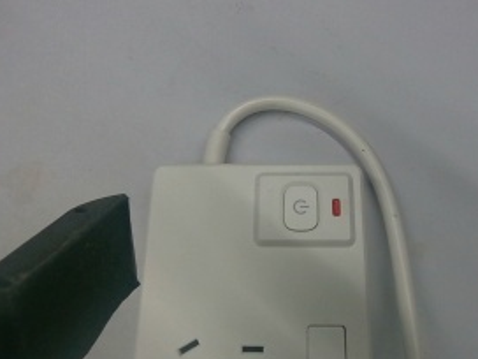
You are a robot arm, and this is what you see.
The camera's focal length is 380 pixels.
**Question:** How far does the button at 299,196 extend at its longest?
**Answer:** 1.8 centimetres

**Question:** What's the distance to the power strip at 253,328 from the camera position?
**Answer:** 13.8 centimetres

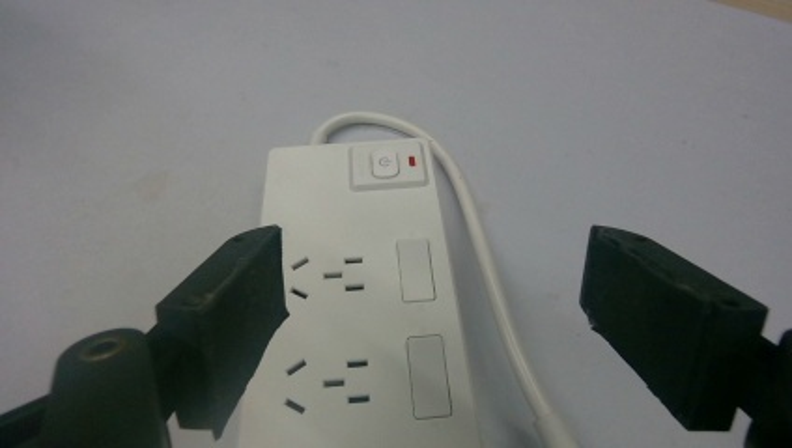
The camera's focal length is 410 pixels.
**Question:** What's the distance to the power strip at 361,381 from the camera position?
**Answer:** 15.2 centimetres

